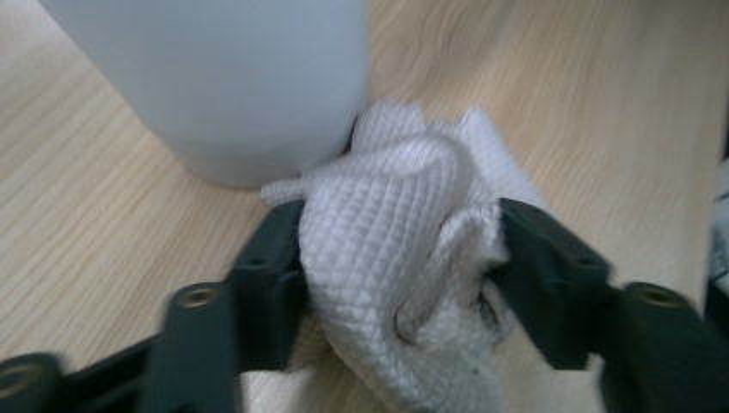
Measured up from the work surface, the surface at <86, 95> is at 0.0 in.
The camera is 4.8 in above the work surface.
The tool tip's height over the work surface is 0.7 in.
